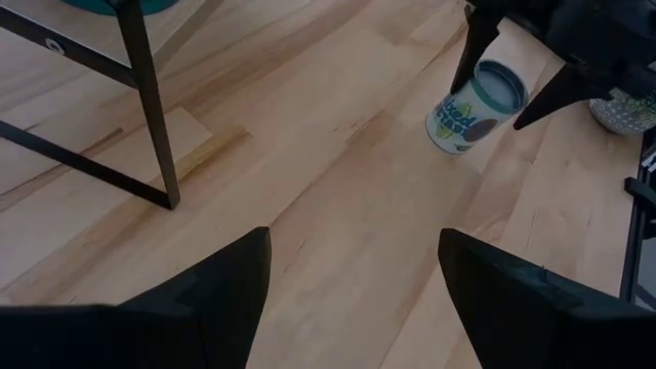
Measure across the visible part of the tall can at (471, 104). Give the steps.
True size ≈ 5.2 cm
Edges: (458, 91), (494, 127)
Size in the image = √((494 − 458)² + (127 − 91)²) = 51 px
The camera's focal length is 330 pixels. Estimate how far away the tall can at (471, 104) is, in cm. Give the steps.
Depth = focal length × true size / size in the image = 330 × 5.2 / 51 = 33.6 cm
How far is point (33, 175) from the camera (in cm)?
24.1
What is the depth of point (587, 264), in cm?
37.6
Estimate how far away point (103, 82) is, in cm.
28.8
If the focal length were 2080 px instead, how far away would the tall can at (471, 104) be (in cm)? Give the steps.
Depth = focal length × true size / size in the image = 2080 × 5.2 / 51 = 212.1 cm
